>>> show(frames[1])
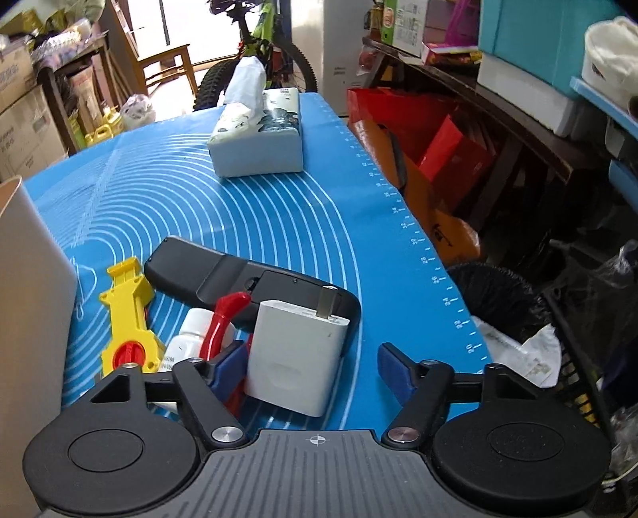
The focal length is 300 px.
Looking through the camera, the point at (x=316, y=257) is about 226 mm away.
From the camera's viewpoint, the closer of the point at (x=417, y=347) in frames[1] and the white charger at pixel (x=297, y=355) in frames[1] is the white charger at pixel (x=297, y=355) in frames[1].
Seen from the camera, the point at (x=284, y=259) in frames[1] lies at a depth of 225 mm.
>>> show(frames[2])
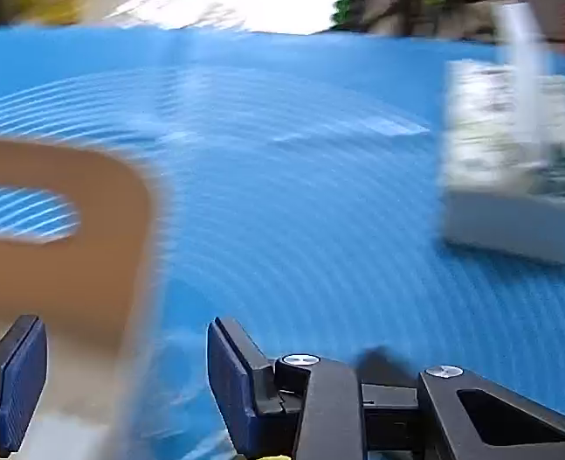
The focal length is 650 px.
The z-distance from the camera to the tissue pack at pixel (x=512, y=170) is 357 mm.
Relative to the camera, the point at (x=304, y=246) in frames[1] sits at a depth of 232 mm.
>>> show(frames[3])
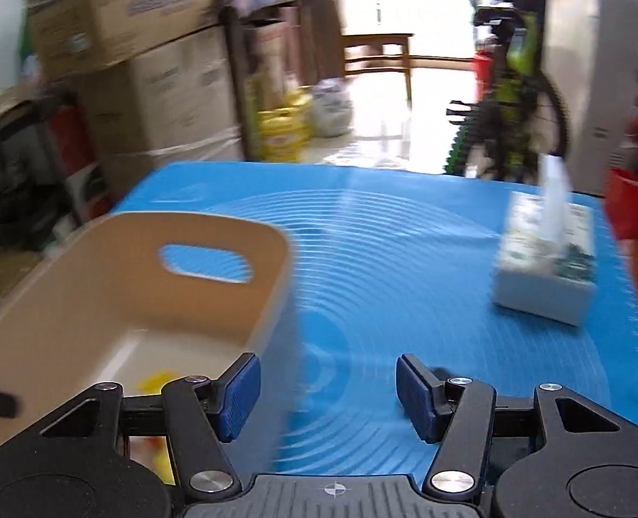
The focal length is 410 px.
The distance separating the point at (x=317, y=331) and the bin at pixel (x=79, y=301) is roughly 210 mm.
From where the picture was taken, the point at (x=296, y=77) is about 1836 mm away.
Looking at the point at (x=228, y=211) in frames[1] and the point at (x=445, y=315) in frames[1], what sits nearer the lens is the point at (x=445, y=315) in frames[1].
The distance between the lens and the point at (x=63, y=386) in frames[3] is 287 mm.
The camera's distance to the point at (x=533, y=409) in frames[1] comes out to 56 mm.
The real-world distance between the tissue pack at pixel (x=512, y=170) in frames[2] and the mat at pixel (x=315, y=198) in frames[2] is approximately 126 mm.
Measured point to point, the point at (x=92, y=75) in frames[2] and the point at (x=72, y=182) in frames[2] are 263 mm apart.
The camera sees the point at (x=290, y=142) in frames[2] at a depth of 452 mm.
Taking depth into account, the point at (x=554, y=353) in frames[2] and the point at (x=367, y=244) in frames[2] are 130 mm apart.
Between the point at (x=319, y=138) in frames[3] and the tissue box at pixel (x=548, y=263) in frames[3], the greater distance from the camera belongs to the point at (x=319, y=138) in frames[3].
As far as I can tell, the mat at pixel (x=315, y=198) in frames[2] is 416 mm from the camera.
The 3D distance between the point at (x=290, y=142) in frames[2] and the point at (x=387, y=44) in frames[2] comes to 163 mm.
